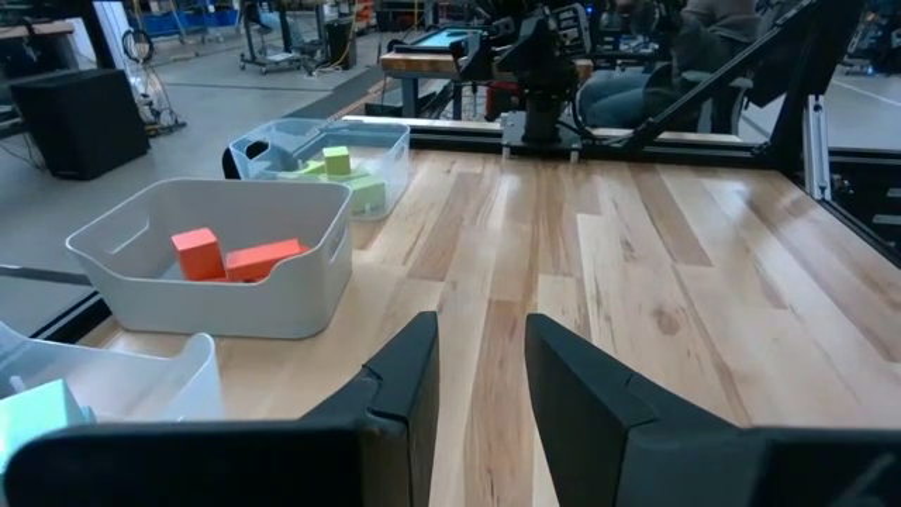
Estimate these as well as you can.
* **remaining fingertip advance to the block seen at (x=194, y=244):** 25 cm
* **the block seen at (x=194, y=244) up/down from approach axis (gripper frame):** 6 cm down
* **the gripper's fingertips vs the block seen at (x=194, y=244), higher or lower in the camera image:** lower
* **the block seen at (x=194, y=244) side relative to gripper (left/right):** left
